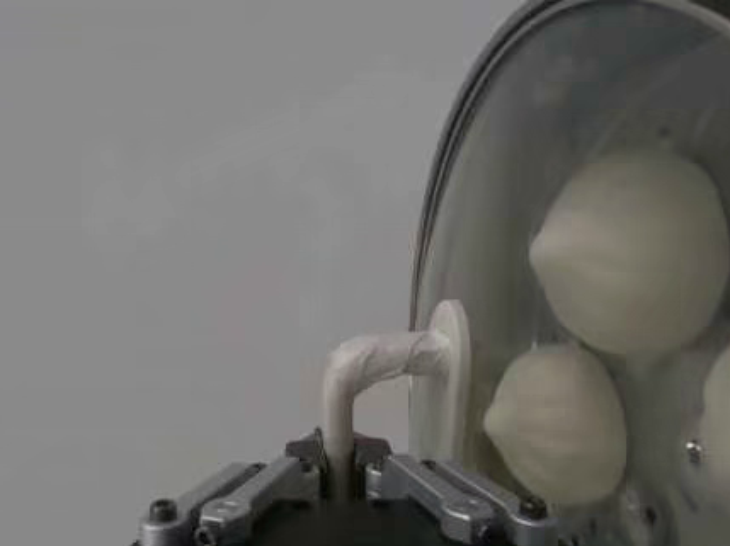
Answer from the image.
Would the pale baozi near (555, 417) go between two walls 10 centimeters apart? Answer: Yes.
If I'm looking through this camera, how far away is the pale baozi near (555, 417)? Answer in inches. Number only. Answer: 9.7
